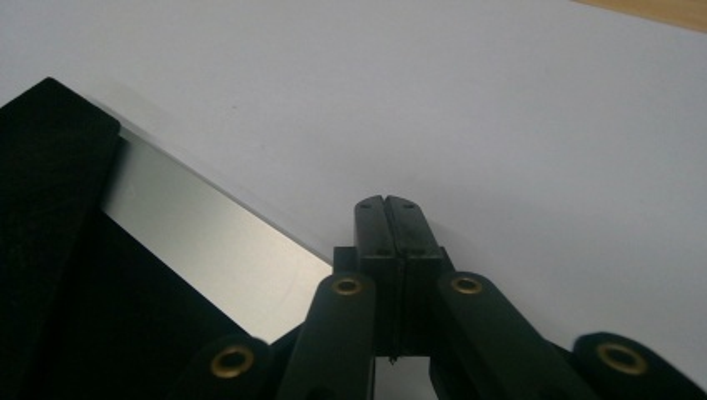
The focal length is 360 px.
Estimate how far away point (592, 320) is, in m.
0.103
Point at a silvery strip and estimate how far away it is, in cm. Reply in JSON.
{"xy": [217, 242], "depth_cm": 12.4}
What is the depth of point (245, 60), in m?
0.174
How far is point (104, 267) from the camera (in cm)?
12.1
